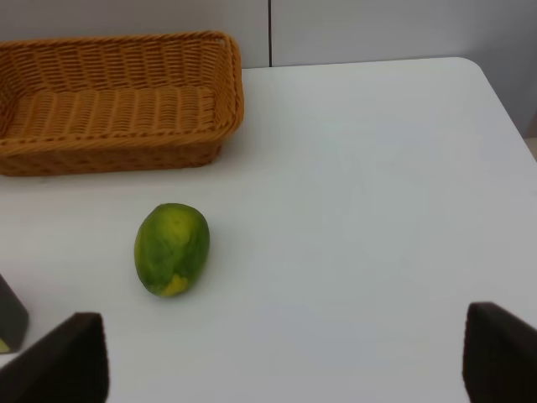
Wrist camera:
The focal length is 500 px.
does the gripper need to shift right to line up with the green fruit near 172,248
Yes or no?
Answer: no
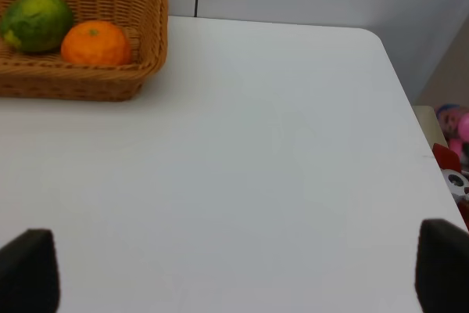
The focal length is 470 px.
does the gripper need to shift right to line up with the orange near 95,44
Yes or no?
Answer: no
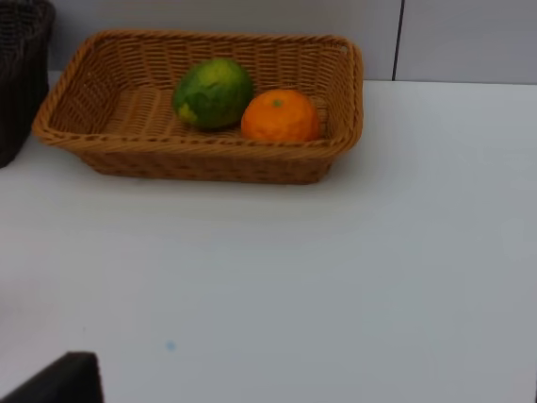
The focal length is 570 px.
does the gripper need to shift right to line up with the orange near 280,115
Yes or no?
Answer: no
